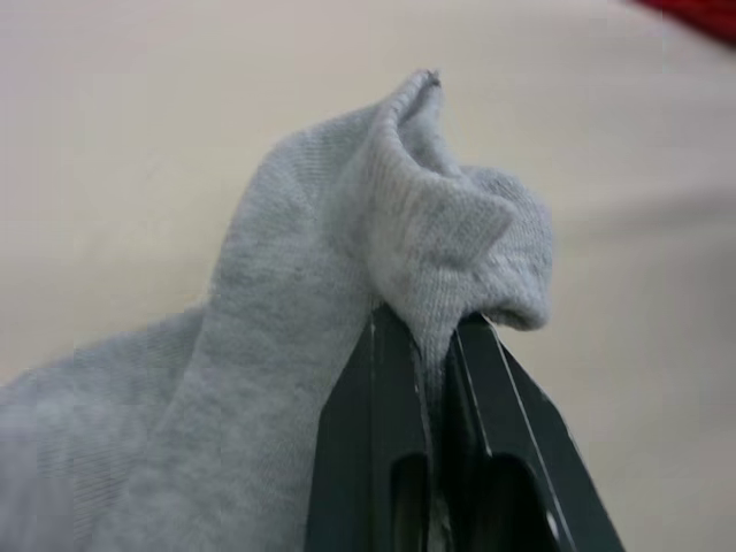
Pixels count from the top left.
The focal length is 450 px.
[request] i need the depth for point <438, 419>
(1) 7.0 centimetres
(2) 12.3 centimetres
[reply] 1
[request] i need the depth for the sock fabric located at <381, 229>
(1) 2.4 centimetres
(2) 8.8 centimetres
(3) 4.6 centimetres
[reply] 2
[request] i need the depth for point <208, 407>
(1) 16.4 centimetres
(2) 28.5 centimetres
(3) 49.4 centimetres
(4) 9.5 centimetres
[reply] 4
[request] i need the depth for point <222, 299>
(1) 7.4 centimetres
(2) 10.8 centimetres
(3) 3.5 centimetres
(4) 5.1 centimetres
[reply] 2
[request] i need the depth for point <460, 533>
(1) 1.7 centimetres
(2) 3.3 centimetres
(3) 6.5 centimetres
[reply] 3
